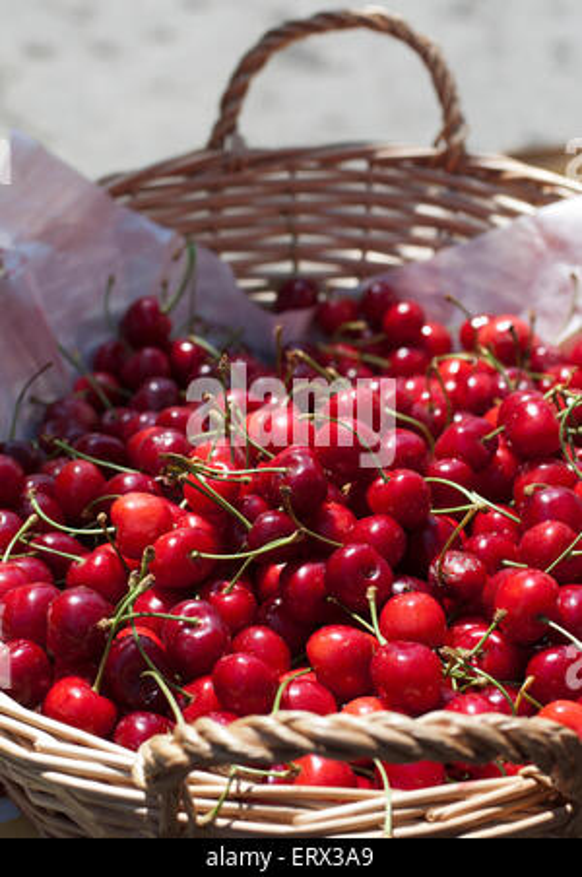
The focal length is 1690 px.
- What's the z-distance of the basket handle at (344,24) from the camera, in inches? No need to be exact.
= 26
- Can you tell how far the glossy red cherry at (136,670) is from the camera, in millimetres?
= 469
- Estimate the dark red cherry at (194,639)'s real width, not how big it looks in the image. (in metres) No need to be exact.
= 0.02
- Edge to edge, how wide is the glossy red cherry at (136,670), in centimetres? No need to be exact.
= 2
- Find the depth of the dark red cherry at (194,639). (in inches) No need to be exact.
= 19
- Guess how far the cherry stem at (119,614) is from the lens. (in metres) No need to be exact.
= 0.46
